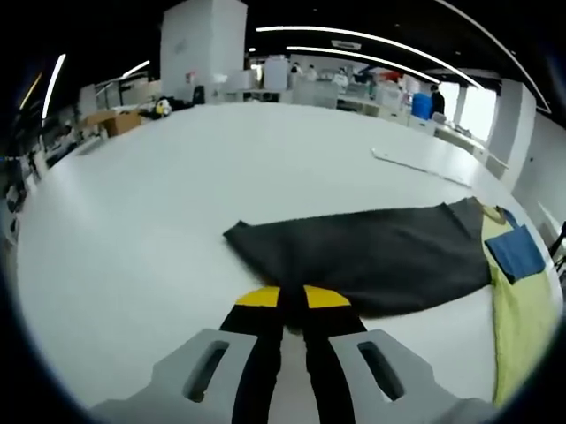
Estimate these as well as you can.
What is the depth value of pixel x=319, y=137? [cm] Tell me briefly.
That's 40.5 cm.
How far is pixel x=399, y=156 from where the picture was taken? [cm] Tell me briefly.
Pixel x=399, y=156 sits about 36.0 cm away.
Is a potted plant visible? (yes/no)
no
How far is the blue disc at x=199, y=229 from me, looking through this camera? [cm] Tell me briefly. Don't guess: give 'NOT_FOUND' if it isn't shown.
NOT_FOUND
